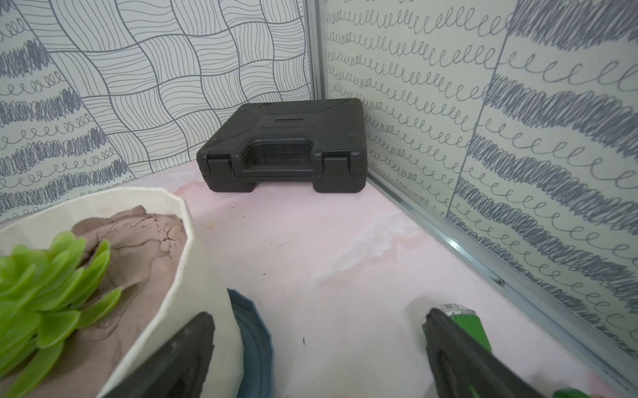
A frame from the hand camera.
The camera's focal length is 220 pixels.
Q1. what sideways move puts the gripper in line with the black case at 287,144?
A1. 42 millimetres to the left

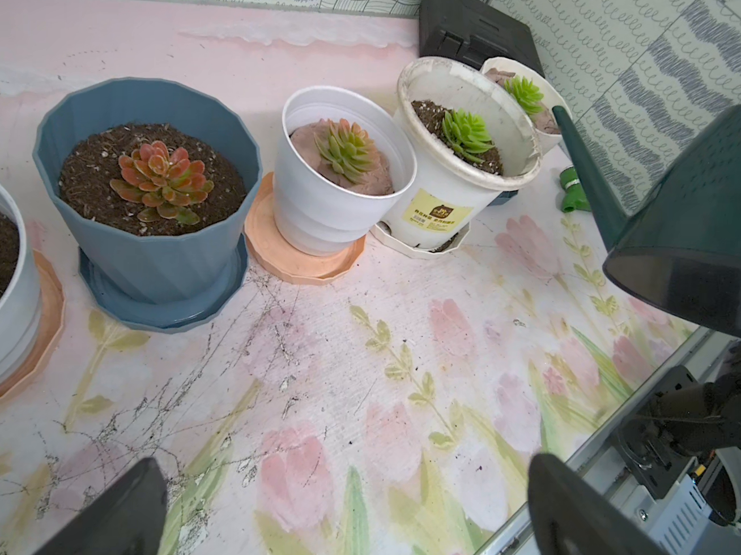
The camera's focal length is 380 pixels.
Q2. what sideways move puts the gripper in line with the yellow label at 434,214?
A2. 93 millimetres to the right

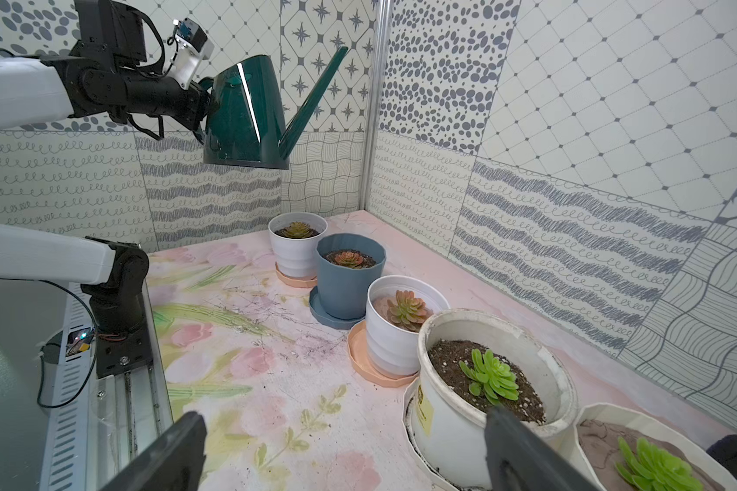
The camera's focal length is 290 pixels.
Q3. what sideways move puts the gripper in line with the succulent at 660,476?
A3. 283 millimetres to the right

